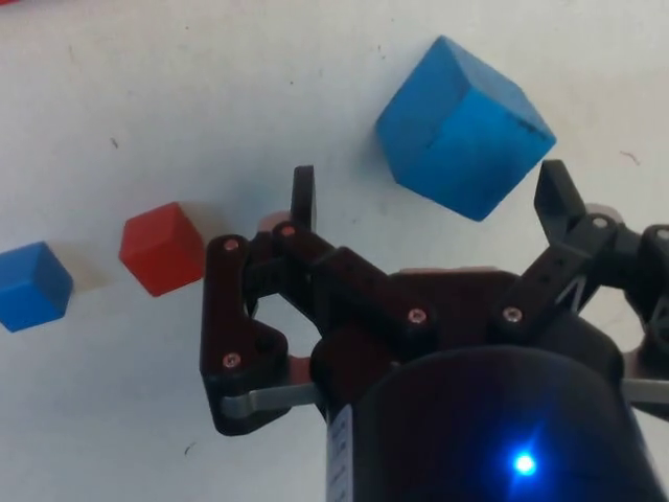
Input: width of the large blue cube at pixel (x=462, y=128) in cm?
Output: 6.7
